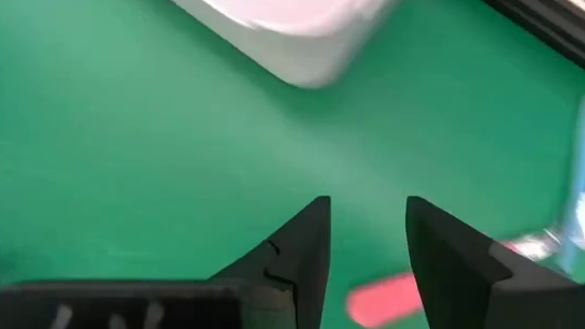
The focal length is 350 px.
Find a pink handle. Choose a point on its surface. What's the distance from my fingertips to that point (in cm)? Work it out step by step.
Where the fingertips would meet: at (370, 213), depth ~ 10.9 cm
Pink handle: at (380, 301), depth ~ 18.9 cm
Forward = object depth - fingertip depth = 18.9 - 10.9 = 8.0 cm
Right of the fingertips ~ 1.3 cm
Down from the fingertips ~ 6.2 cm
Total distance = sqrt(forward**2 + right**2 + down**2) = sqrt(8.0**2 + 1.3**2 + 6.2**2) = 10.2 cm
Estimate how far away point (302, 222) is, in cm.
8.4
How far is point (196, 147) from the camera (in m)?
0.207
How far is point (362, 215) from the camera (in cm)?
20.1
